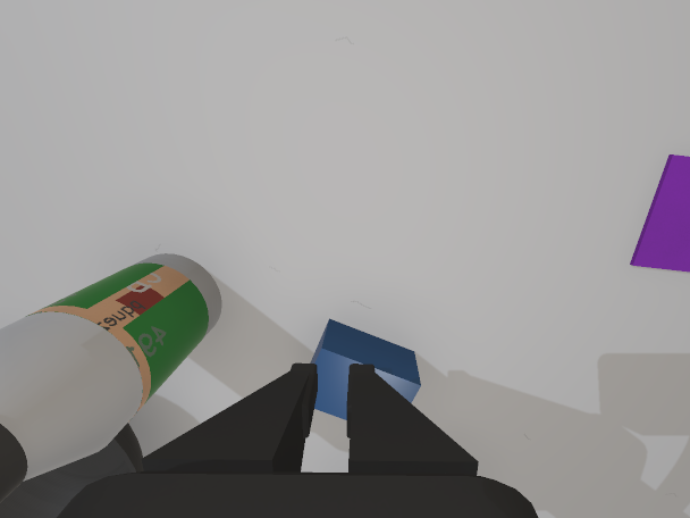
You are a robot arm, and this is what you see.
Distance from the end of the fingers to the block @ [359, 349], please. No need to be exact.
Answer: 41 mm
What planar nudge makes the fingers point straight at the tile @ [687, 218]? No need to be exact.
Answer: 164 mm right; 51 mm up
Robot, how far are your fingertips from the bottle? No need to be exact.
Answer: 76 mm
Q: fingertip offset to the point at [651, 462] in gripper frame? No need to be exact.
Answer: 186 mm right; 99 mm down; 51 mm forward
